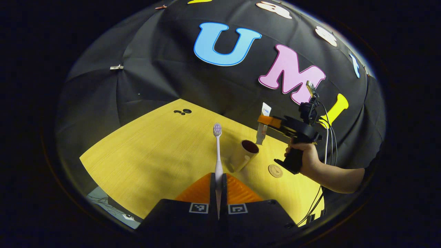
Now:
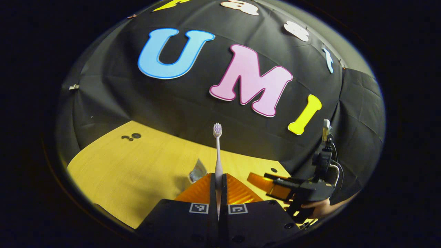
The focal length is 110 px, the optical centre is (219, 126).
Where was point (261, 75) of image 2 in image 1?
[300, 71]
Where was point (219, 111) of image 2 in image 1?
[264, 97]
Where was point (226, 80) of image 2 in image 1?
[272, 72]
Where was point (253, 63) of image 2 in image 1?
[294, 61]
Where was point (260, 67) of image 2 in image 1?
[299, 65]
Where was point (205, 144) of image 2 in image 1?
[246, 125]
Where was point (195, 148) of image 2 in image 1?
[237, 127]
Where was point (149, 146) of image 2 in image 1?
[200, 120]
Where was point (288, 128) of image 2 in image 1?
[319, 120]
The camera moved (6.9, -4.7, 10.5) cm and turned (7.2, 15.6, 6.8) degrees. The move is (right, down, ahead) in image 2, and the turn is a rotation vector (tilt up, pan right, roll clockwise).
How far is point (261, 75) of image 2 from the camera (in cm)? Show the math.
Match in image 1: (300, 71)
Lens distortion: too large to triangulate
Estimated depth ≈ 43.0 cm
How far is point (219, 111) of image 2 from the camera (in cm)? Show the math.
Match in image 1: (264, 97)
Lens distortion: too large to triangulate
Estimated depth ≈ 51.3 cm
